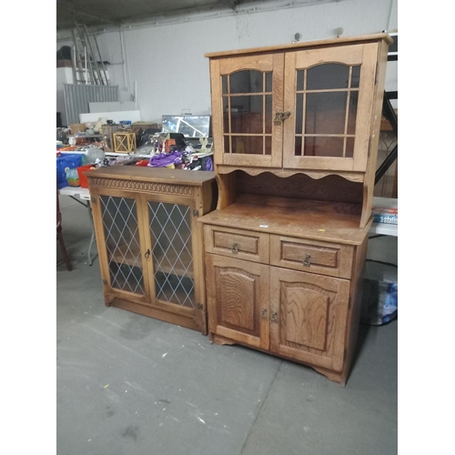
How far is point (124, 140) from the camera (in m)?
3.35
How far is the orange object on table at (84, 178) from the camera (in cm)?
265.8
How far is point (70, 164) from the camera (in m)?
2.78
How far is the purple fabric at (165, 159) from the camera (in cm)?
263.1
